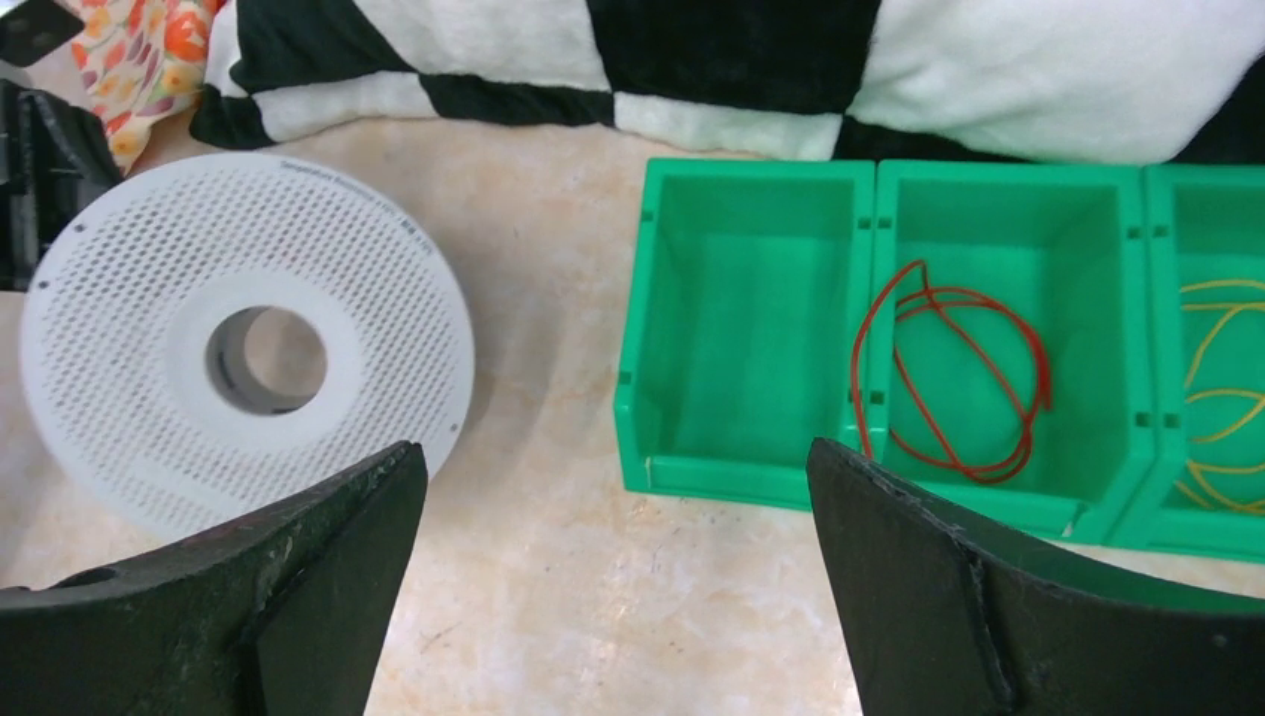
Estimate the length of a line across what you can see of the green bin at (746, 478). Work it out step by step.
Real size ≈ 18.2 cm
Opposite edges: (722, 500), (768, 161)
Size in pixels = sqrt((768 - 722)^2 + (500 - 161)^2) = 342 px
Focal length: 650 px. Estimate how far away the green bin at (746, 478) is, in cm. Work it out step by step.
Depth = focal length * real size / size in pixels = 650 * 18.2 / 342 = 34.6 cm
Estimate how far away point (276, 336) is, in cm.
46.8
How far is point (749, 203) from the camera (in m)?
0.369
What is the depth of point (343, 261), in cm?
31.5
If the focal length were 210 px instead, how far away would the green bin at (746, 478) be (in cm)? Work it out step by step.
Depth = focal length * real size / size in pixels = 210 * 18.2 / 342 = 11.2 cm
